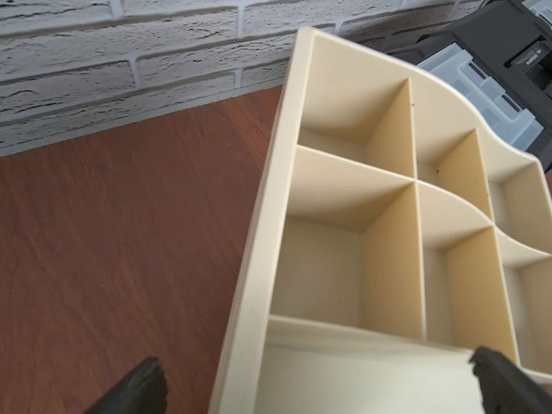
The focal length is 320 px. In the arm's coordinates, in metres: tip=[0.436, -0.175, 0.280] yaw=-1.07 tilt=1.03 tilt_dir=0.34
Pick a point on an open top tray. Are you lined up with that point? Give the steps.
Open top tray: at (370, 193)
Where the gripper would land if lowered vertically: (253, 382)
Error right in the picture ≈ 0.030 m
Error up in the picture ≈ 0.072 m
Picture right, in the arm's axes = (cos(yaw), sin(yaw)) = (cos(-1.07), sin(-1.07)) = (0.480, -0.877)
Picture up, in the arm's axes = (-sin(yaw), cos(yaw)) = (0.877, 0.480)
Move = error right · picture right + error up · picture up = 0.030 · (0.480, -0.877) + 0.072 · (0.877, 0.480) = (0.078, 0.008) m
New position = tip + move = (0.436, -0.175) + (0.078, 0.008) = (0.514, -0.167) m
Distance to move = √(0.078² + 0.008²) = 0.078 m
Lined up (within 0.02 m)? 0.078 ≥ 0.02, so no
